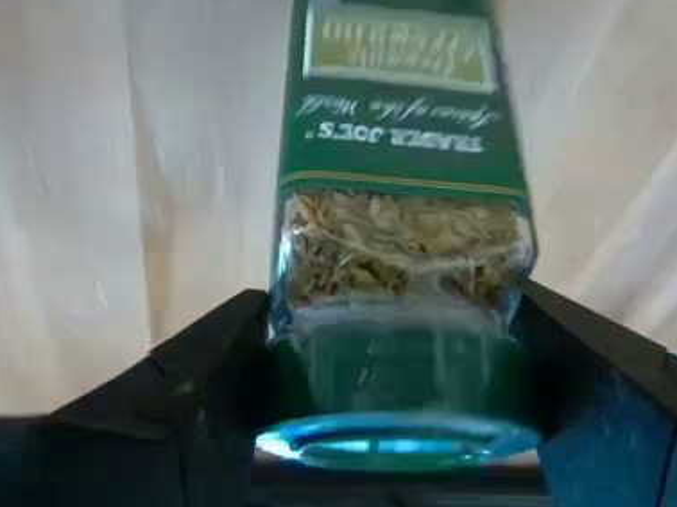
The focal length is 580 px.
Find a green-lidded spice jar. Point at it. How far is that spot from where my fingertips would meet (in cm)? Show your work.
Where the fingertips would meet: at (394, 308), depth ≈ 11.0 cm
Green-lidded spice jar: at (405, 246), depth ≈ 8.5 cm
Ahead = object depth - fingertip depth = 8.5 - 11.0 = -2.5 cm
Right of the fingertips ≈ -0.1 cm
Down from the fingertips ≈ -1.3 cm
Distance = sqrt(ahead^2 + right^2 + down^2) = sqrt((-2.5)^2 + (-0.1)^2 + (-1.3)^2) = 2.8 cm
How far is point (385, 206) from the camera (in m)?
0.087
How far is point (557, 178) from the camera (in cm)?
20.0
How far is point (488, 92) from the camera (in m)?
0.102
